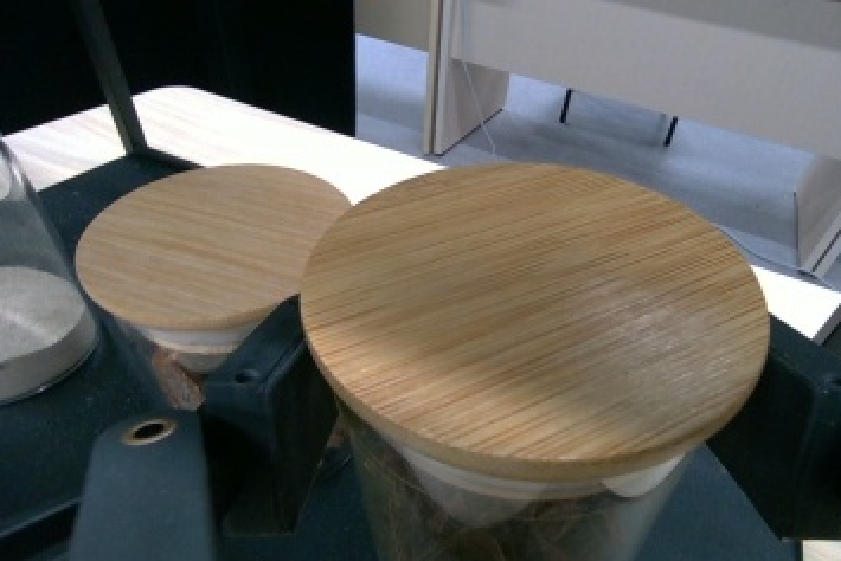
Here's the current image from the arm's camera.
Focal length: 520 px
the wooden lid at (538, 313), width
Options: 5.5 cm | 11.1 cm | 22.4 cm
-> 5.5 cm
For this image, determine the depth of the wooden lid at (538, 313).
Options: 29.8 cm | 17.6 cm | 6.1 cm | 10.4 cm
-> 6.1 cm
